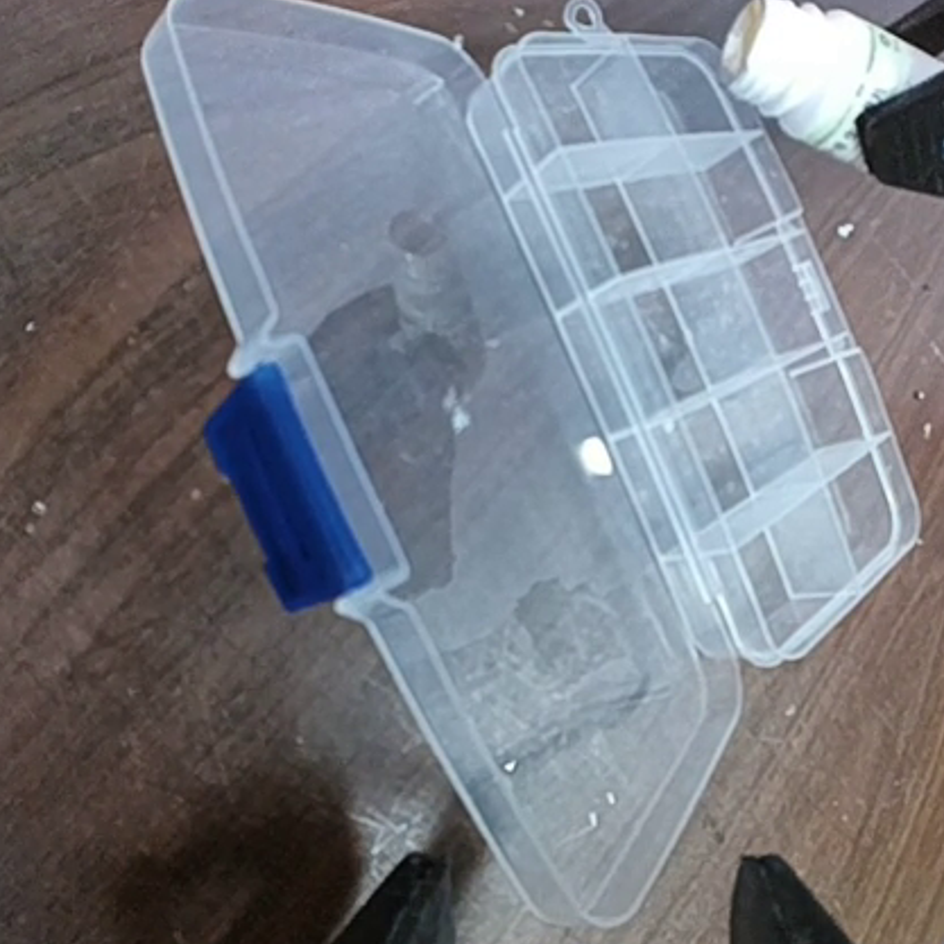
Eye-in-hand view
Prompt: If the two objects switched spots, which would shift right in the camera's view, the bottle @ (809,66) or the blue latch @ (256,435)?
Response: The blue latch.

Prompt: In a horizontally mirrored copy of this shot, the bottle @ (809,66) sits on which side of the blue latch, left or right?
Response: Left.

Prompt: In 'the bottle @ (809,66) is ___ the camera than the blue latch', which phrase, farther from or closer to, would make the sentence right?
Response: Farther from.

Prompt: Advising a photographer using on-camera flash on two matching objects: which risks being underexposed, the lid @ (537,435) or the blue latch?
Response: The lid.

